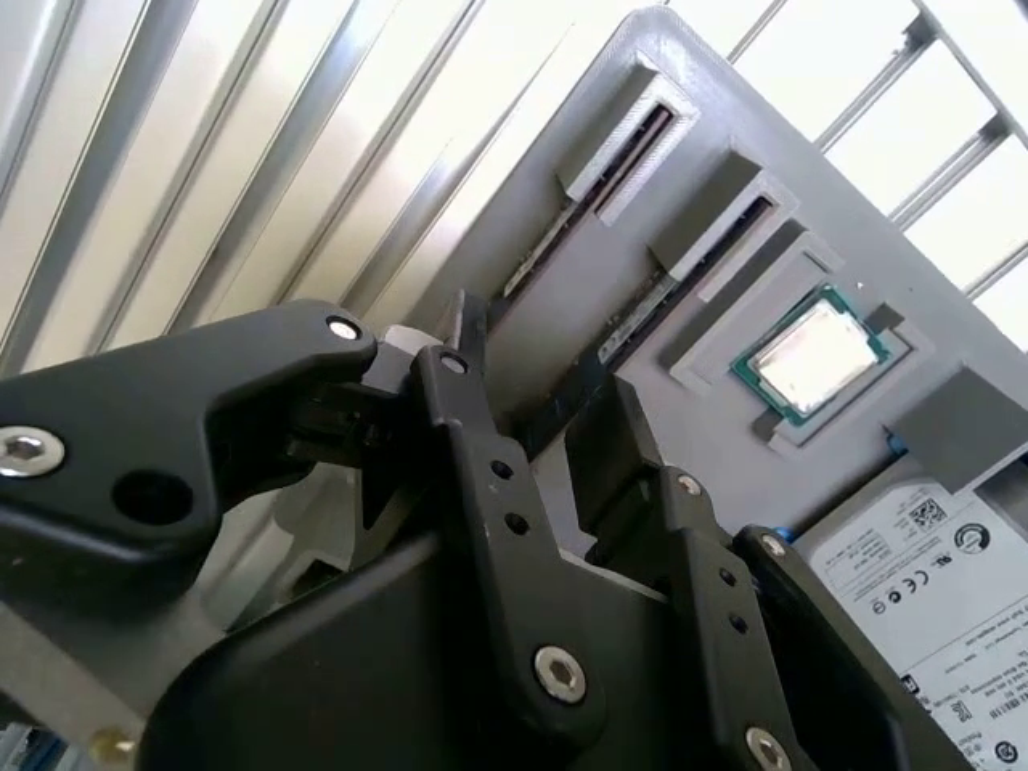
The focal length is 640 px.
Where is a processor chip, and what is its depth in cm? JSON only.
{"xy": [819, 349], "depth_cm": 19.5}
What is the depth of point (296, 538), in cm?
24.9
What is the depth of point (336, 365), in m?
0.101
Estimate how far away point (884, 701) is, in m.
0.084
